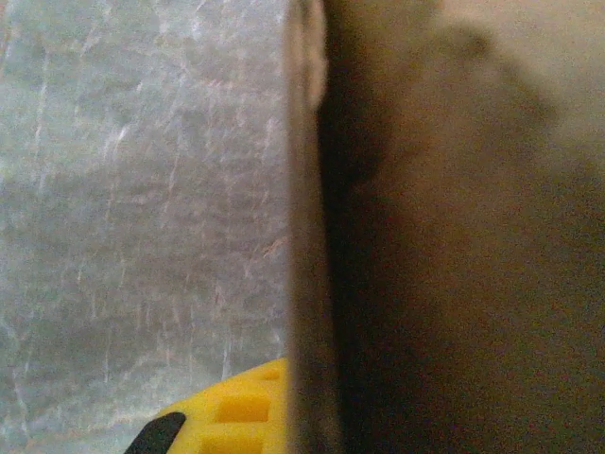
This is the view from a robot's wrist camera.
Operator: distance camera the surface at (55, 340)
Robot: In camera coordinates, the surface at (55, 340) has a depth of 10.2 centimetres.
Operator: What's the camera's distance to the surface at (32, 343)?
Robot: The surface at (32, 343) sits 9.9 centimetres from the camera.
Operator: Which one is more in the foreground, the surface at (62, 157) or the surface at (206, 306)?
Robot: Of the surface at (62, 157) and the surface at (206, 306), the camera is closer to the surface at (62, 157).
